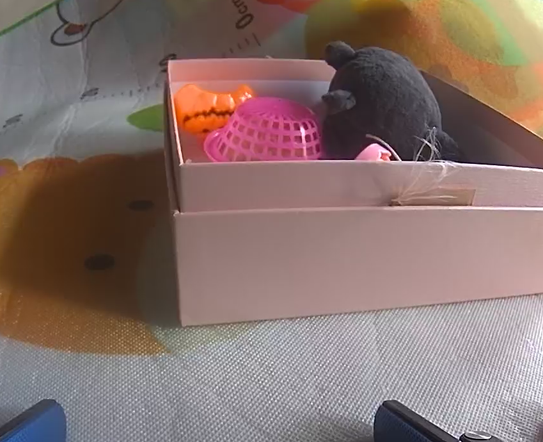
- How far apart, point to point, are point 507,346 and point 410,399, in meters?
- 0.060 m.
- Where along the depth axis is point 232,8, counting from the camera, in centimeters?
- 49.6 cm.
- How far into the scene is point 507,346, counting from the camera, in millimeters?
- 185 mm.
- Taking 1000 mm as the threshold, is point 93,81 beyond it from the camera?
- Nope.
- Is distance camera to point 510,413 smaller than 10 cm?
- Nope.
